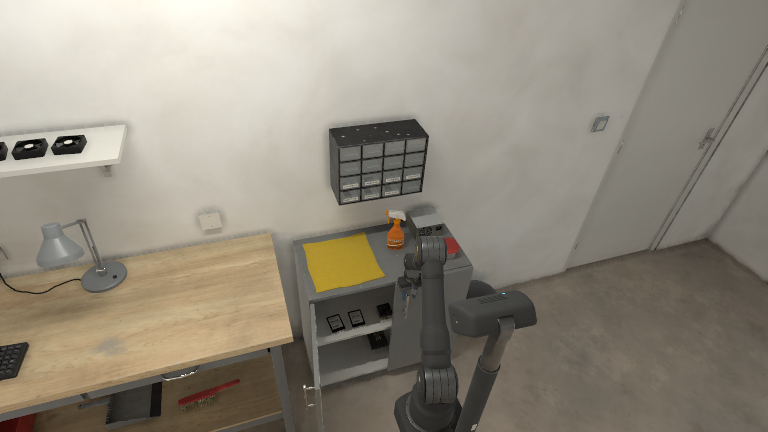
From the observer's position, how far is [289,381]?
2475mm

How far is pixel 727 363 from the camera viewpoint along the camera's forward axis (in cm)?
271.2

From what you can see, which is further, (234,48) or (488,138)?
(488,138)

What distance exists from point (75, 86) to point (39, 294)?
87.6 centimetres

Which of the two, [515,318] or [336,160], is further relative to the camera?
[336,160]

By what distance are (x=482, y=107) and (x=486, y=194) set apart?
0.556 m

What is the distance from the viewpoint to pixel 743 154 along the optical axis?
10.008 ft

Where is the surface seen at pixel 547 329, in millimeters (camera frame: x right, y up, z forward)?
(1056, -733, 2843)

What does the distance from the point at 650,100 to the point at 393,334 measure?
191.7 cm

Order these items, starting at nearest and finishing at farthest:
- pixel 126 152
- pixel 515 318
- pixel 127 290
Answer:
pixel 515 318 < pixel 126 152 < pixel 127 290

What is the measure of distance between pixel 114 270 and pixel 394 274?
120.5 cm

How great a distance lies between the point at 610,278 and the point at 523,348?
1012 millimetres

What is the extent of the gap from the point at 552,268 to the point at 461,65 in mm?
1844

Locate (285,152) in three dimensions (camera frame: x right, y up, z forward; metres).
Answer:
(-0.422, 0.272, 1.886)

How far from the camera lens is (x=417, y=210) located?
2.303 m

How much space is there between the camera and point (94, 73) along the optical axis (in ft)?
4.826

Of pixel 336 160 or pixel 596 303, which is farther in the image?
pixel 596 303

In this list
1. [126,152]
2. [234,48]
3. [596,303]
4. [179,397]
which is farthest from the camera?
[596,303]

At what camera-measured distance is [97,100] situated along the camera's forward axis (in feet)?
5.002

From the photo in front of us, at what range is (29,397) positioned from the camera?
4.732 ft

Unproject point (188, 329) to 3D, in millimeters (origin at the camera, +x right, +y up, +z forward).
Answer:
(-744, -432, 1675)

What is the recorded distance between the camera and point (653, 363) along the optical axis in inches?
105.72

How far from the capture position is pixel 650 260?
340.0cm
